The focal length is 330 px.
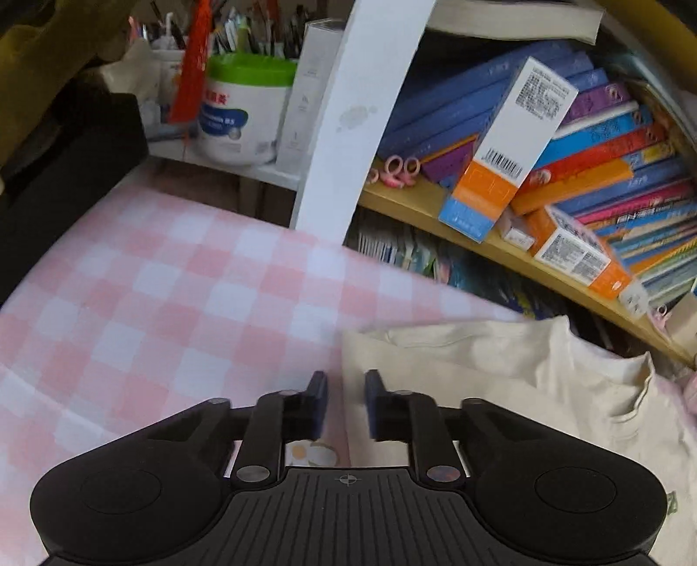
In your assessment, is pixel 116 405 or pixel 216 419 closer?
pixel 216 419

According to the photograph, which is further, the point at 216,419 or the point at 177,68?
the point at 177,68

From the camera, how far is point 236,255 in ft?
0.683

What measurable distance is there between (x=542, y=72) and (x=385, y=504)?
0.757 feet

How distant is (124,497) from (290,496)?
3.4 cm

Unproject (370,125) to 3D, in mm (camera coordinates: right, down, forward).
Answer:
(13, -107, 179)

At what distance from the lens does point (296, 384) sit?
6.47 inches

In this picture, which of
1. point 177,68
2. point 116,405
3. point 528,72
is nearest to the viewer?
point 116,405

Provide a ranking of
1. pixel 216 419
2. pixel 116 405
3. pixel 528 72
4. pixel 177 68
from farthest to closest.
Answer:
pixel 177 68 → pixel 528 72 → pixel 116 405 → pixel 216 419

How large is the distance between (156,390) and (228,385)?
1.50 inches

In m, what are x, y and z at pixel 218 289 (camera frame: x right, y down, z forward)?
(-0.079, -0.006, 0.187)

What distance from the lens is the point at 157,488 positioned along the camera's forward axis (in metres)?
0.049

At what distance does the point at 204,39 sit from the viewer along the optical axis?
6.28 inches

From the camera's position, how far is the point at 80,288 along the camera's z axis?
15.1 centimetres

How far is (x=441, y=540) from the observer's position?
4.1 centimetres

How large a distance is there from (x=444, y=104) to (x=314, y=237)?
159mm

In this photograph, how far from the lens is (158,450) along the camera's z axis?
0.061 meters

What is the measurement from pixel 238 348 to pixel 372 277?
0.110 m

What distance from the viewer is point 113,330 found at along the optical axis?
14.5cm

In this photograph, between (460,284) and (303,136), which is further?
(460,284)

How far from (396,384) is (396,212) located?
134mm

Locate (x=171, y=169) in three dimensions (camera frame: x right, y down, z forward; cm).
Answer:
(-17.3, -12.7, 26.4)

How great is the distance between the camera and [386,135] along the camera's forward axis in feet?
0.836
